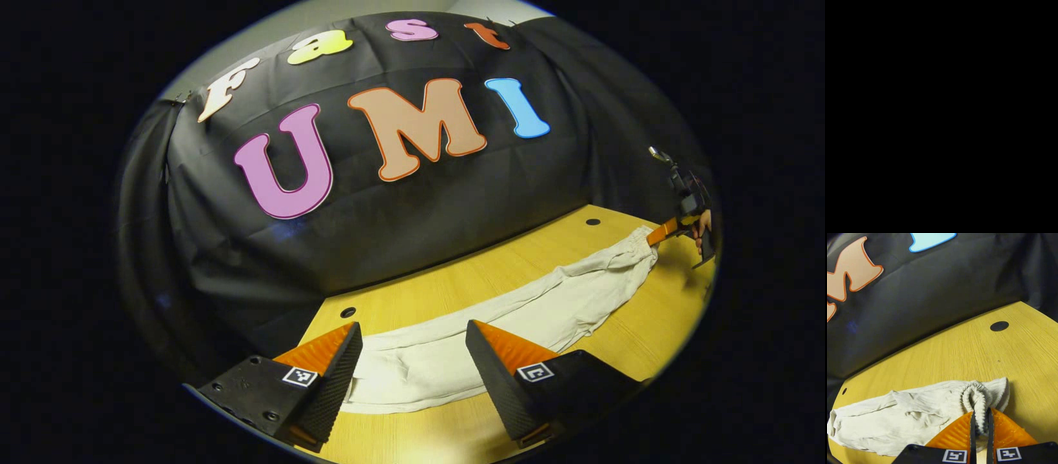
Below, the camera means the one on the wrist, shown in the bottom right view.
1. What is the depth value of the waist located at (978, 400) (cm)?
Roughly 13.9 cm.
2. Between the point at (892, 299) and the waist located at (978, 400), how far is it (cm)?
49.8 cm
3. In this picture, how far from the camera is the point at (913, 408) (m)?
0.241 m.
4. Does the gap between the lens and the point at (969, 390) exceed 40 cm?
Nope
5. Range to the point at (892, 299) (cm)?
It's 47.4 cm away.
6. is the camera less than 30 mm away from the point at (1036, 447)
Nope
